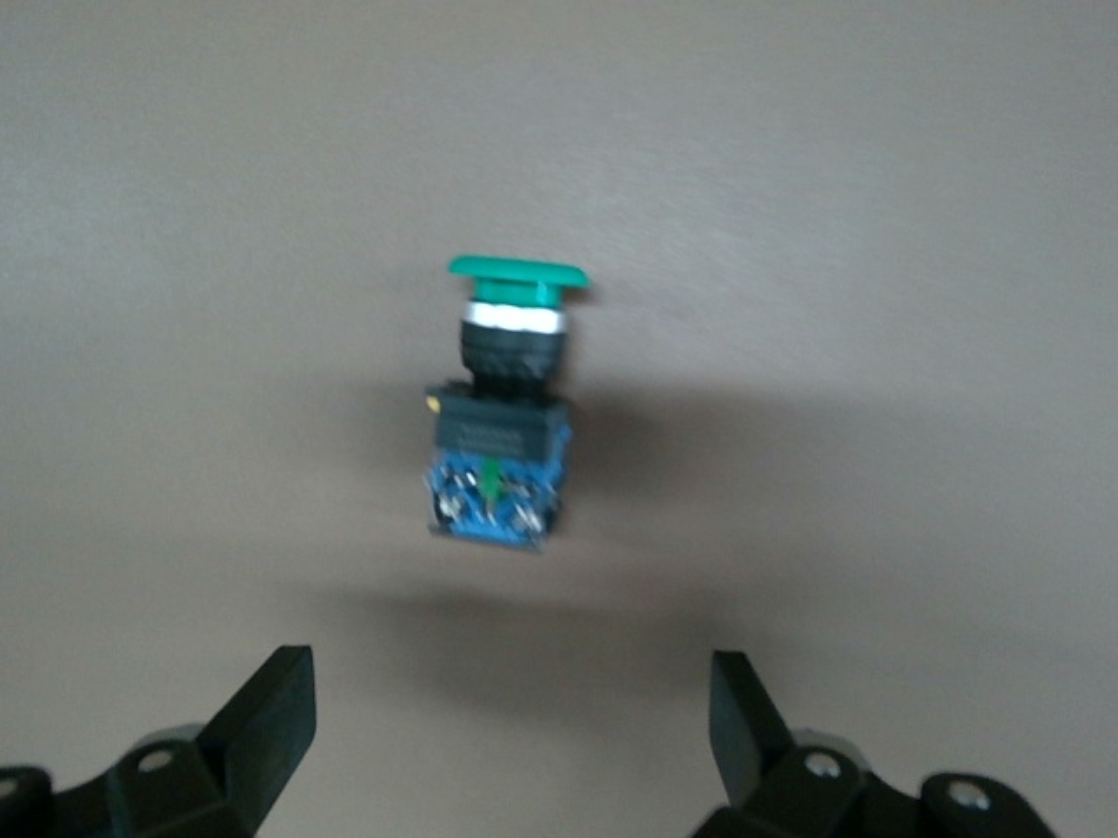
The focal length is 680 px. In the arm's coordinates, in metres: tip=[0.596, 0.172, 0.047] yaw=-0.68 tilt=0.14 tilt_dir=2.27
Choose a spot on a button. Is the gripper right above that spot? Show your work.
Button: at (505, 409)
Where the gripper would land: (550, 596)
Offset right in the image ≈ -0.007 m
Offset up in the image ≈ 0.061 m
Image right, in the arm's axes = (cos(yaw), sin(yaw)) = (cos(-0.68), sin(-0.68)) = (0.778, -0.629)
Image up, in the arm's axes = (-sin(yaw), cos(yaw)) = (0.629, 0.778)
Move = offset right × image right + offset up × image up = -0.007 × (0.778, -0.629) + 0.061 × (0.629, 0.778) = (0.033, 0.052) m
Target = tip + move = (0.596, 0.172) + (0.033, 0.052) = (0.629, 0.224) m
Distance to move = √(0.033² + 0.052²) = 0.062 m
Lined up (within 0.02 m)? 0.062 ≥ 0.02, so no
